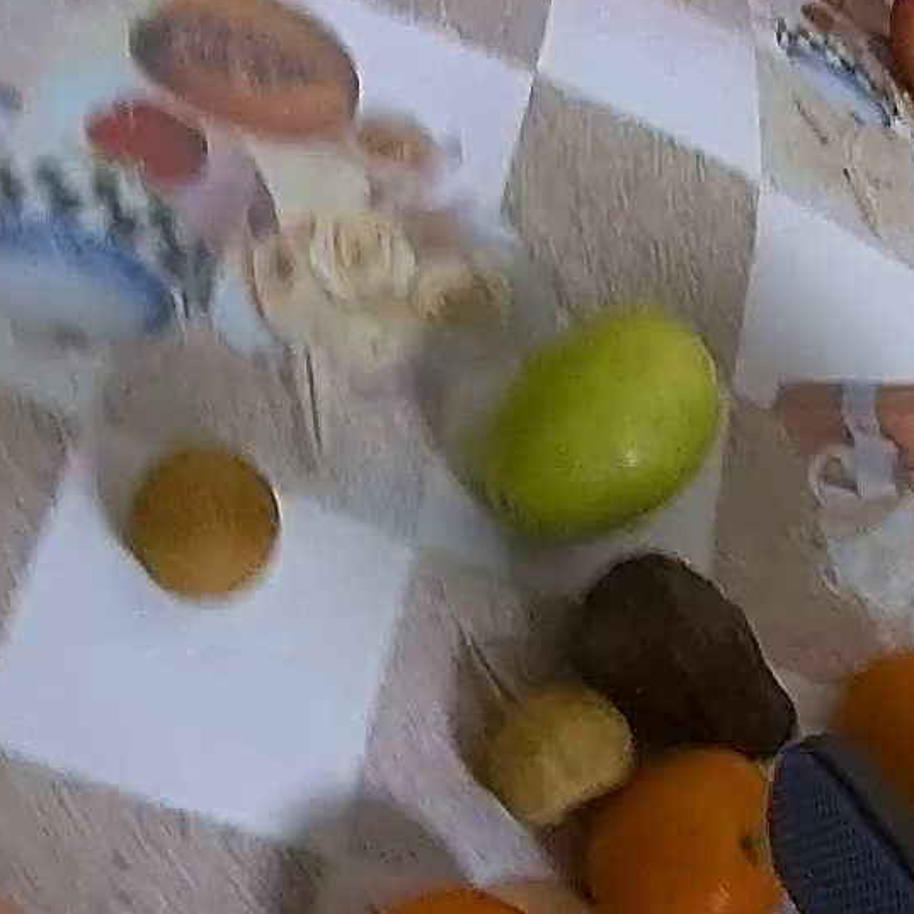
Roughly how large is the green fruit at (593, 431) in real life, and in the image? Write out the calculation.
Actual span: about 5.1 cm
Endpoints: (487, 503), (708, 355)
Apparent span = sqrt((708 - 487)^2 + (503 - 355)^2) = 266 px
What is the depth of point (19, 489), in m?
0.18
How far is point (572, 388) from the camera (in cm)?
18.3
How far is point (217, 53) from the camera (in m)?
0.23
